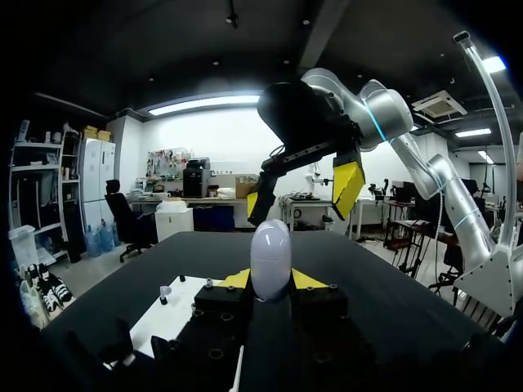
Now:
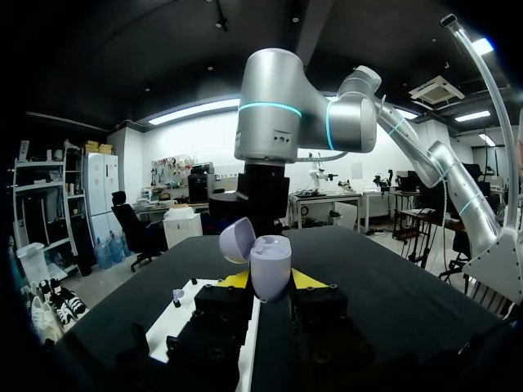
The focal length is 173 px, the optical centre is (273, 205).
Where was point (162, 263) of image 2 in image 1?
[152, 256]
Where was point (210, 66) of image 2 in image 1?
[216, 61]
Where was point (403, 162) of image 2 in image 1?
[400, 172]
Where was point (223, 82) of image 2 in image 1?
[228, 78]
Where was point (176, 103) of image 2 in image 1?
[179, 95]
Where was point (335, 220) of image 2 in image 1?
[327, 224]
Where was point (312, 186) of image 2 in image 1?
[307, 190]
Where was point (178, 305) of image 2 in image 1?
[165, 302]
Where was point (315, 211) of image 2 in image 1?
[308, 215]
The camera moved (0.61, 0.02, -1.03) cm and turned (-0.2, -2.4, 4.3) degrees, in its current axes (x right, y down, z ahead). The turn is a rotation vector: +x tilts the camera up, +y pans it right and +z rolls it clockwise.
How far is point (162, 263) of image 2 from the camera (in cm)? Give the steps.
In image 1: (152, 256)
Lens distortion: too large to triangulate
Depth ~ 40.9 cm
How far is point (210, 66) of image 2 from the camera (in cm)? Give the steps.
In image 1: (216, 61)
Lens distortion: too large to triangulate
Depth ~ 210.4 cm
